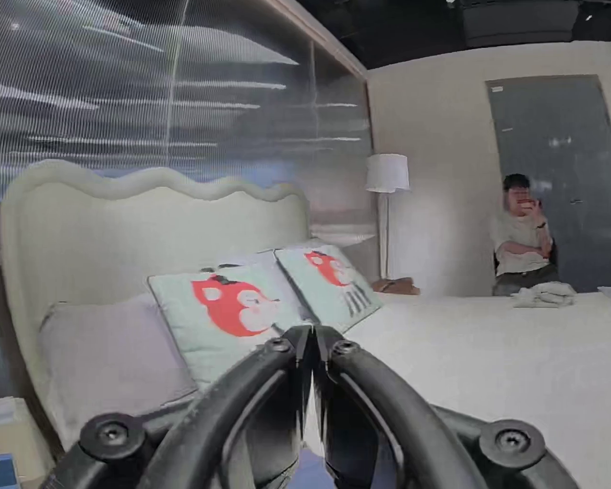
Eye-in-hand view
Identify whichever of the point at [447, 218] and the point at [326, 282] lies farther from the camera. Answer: Looks like the point at [447, 218].
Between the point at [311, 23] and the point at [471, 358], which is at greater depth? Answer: The point at [311, 23] is farther.
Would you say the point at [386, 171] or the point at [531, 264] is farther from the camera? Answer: Farther: the point at [386, 171]
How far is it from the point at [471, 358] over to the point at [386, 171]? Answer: Just about 6 ft.
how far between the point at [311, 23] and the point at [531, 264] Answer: It comes to 8 ft.
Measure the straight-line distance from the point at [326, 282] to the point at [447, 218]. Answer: roughly 7 ft
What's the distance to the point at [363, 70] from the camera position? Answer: It's about 9 ft away.
